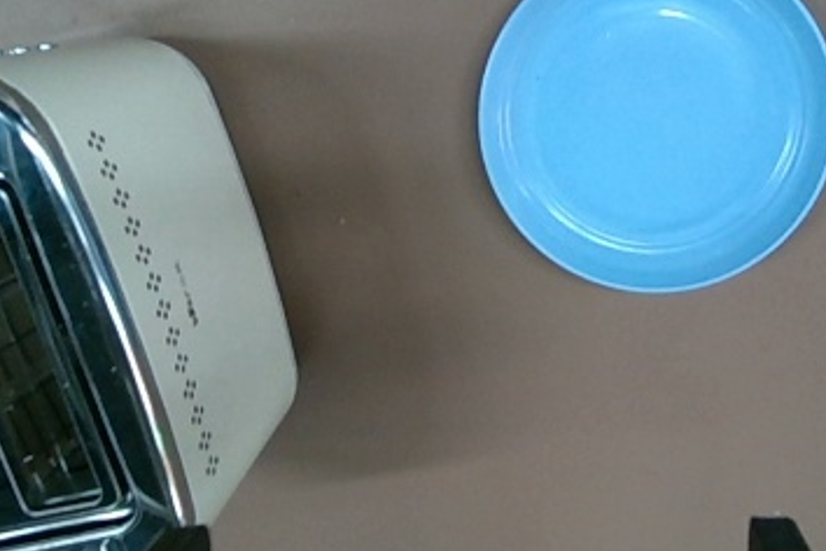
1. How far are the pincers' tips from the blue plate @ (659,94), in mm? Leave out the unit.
376
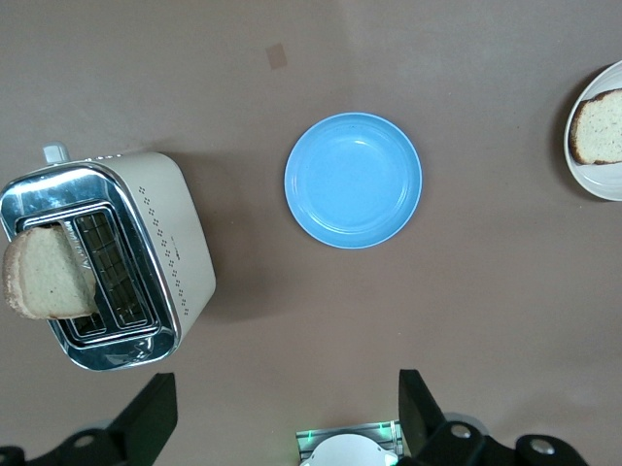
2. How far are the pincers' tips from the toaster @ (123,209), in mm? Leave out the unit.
319
